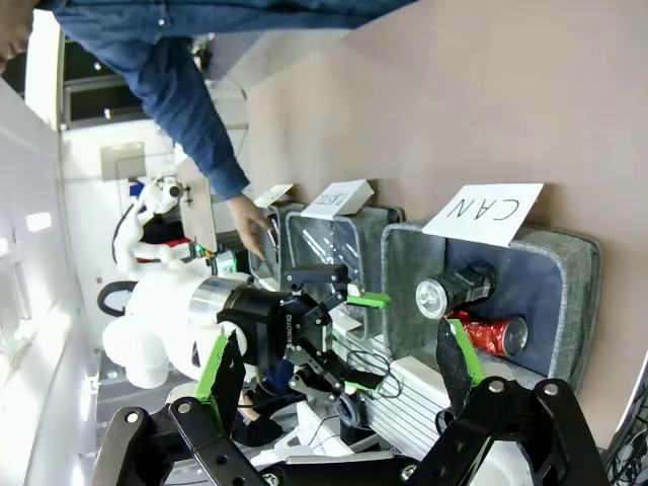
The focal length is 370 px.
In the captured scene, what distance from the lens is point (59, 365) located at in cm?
322.9

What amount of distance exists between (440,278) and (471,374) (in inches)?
13.30

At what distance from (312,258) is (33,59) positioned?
6358 millimetres

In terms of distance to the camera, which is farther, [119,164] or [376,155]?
[119,164]

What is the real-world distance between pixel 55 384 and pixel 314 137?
3827 mm

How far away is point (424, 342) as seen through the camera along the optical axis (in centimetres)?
57.9

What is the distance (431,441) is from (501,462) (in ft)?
1.517

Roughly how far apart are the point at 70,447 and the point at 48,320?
140.4cm

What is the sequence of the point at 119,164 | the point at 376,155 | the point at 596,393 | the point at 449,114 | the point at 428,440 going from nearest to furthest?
1. the point at 596,393
2. the point at 449,114
3. the point at 376,155
4. the point at 428,440
5. the point at 119,164

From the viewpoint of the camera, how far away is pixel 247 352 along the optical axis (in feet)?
1.200

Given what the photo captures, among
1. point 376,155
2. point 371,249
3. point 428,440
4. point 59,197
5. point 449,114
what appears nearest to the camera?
point 449,114

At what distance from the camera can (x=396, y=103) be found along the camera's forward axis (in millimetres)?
585

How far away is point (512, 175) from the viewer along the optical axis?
42.3 centimetres

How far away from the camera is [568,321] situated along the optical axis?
29.3cm

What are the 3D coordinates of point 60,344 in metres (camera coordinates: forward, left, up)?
(3.390, 3.052, -1.099)

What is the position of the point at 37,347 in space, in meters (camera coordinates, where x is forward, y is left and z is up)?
(2.697, 2.761, -0.946)

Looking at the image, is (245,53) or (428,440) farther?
(245,53)

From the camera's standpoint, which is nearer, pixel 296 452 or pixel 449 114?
pixel 449 114

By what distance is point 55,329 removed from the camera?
3.372 m

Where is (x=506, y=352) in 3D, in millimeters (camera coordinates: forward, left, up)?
(419, -233, -132)

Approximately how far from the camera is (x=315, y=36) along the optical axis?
2.329m

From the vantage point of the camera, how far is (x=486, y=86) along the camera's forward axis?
1.391 ft

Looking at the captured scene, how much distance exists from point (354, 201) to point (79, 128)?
621.0cm
